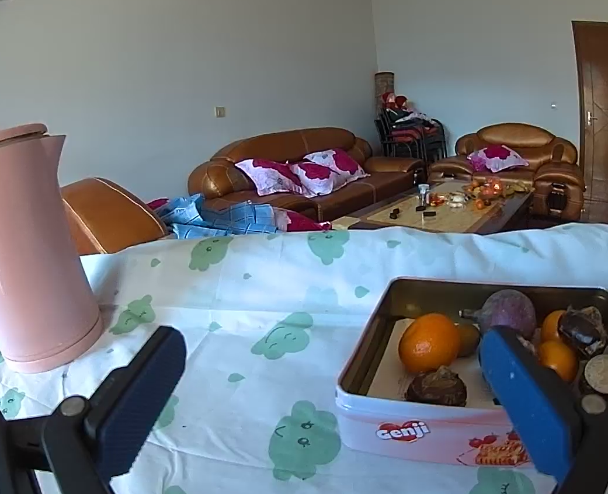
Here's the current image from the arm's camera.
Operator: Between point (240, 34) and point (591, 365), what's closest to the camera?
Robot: point (591, 365)
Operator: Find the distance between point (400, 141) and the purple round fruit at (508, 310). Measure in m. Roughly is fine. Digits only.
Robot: 3.9
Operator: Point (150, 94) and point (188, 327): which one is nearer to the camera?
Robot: point (188, 327)
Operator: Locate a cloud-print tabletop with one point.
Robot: (249, 352)
